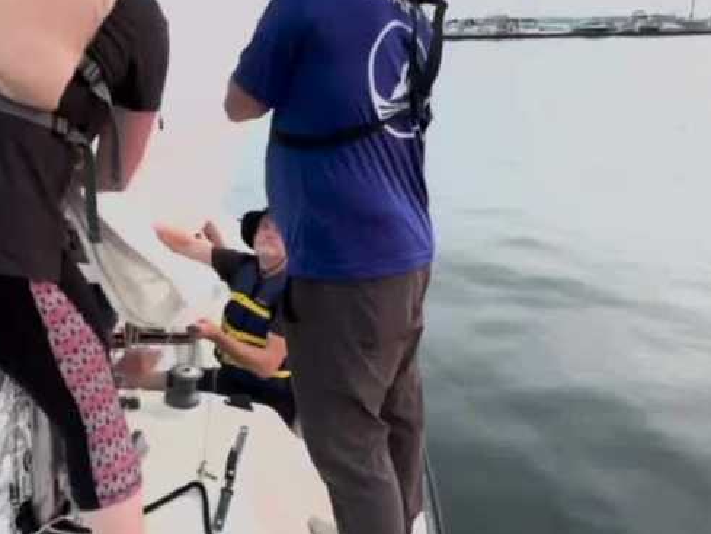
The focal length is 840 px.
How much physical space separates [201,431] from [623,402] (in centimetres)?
354

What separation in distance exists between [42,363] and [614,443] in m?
4.04

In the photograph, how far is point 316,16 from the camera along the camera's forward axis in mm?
1620

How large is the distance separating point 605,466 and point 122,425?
3.59 metres

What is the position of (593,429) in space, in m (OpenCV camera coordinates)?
(1.35, 0.93, 5.05)

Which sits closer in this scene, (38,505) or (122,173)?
(122,173)

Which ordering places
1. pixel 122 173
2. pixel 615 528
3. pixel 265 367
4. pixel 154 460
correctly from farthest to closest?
pixel 615 528, pixel 265 367, pixel 154 460, pixel 122 173

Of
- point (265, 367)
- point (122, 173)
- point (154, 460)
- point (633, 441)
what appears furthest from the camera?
point (633, 441)

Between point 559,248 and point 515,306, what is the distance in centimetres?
225

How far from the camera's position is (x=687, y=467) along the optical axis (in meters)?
4.70

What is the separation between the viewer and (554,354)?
6.30m

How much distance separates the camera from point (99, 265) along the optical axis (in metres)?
1.62

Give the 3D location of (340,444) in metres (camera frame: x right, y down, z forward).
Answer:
(-0.04, 0.37, 1.79)

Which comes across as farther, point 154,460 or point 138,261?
point 154,460

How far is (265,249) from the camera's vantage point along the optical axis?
3021mm

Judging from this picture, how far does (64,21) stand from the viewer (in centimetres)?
127

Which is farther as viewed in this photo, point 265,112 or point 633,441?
point 633,441

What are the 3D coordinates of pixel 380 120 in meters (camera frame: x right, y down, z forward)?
(0.05, -0.30, 1.71)

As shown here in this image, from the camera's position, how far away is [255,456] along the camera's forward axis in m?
2.57

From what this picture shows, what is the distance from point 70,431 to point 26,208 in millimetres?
458

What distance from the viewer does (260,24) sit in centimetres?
167

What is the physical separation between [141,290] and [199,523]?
0.82 meters

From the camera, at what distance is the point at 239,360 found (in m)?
2.97
